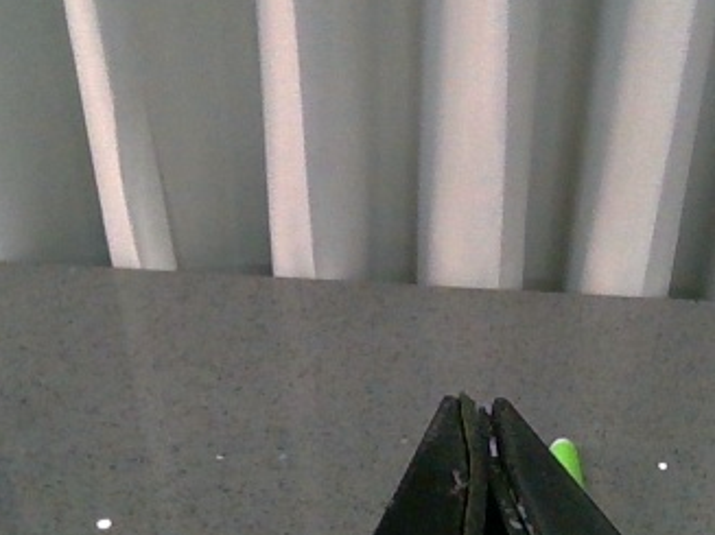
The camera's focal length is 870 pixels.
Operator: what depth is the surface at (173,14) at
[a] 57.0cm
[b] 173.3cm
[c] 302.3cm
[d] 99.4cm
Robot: [a] 57.0cm
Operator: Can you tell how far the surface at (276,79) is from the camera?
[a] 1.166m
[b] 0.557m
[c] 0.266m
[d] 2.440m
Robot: [b] 0.557m
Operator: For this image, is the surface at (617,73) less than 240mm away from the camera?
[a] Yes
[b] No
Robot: [b] No
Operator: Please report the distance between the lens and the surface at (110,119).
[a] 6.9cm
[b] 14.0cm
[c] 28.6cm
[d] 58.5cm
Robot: [d] 58.5cm
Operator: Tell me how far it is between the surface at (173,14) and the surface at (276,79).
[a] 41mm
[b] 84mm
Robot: [b] 84mm
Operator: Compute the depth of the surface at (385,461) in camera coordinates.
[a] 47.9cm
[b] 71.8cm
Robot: [a] 47.9cm
